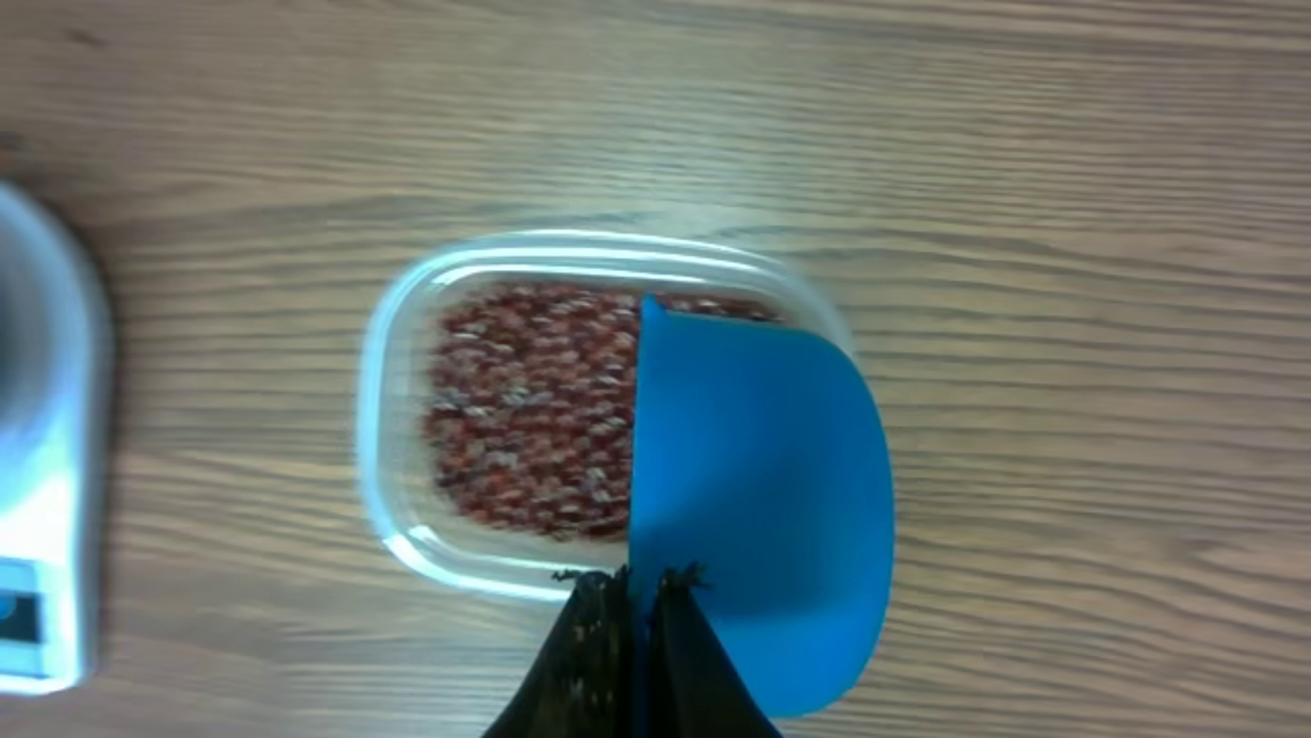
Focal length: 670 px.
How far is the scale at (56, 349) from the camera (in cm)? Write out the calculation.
Actual size ~ 20.0 cm
Opposite edges: (56, 222), (56, 689)
Apparent size = 689 - 222 = 467 px
Depth = focal length * actual size / apparent size = 670 * 20.0 / 467 = 28.7 cm
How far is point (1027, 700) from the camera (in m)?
0.280
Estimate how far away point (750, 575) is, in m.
0.100
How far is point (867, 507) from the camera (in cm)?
10.5
